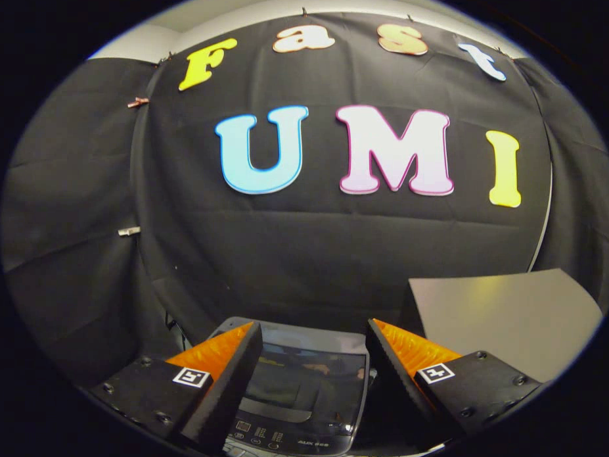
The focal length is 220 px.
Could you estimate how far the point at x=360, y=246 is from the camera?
The range from the camera to the point at x=360, y=246 is 63.2 cm.
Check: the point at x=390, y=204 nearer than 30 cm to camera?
no
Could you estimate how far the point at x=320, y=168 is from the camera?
The point at x=320, y=168 sits 60.2 cm from the camera.
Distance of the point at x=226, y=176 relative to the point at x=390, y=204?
The 3D distance between the point at x=390, y=204 and the point at x=226, y=176 comes to 52.7 cm.
